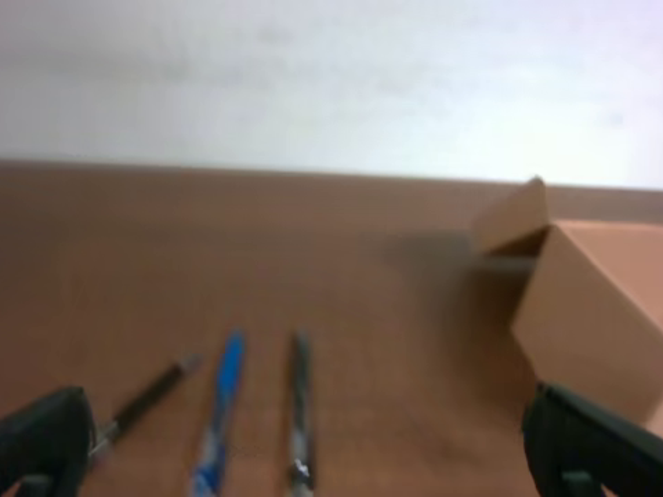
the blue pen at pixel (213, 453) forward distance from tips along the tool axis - 0.104m
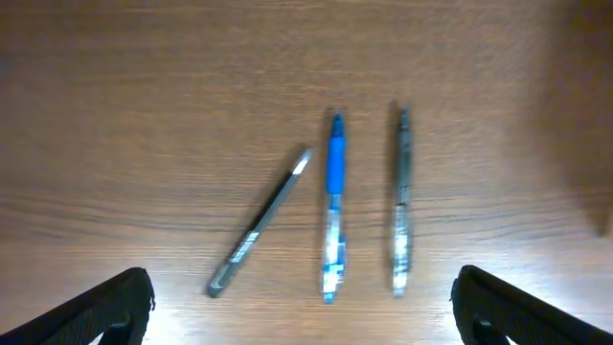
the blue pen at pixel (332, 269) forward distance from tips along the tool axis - 0.110m
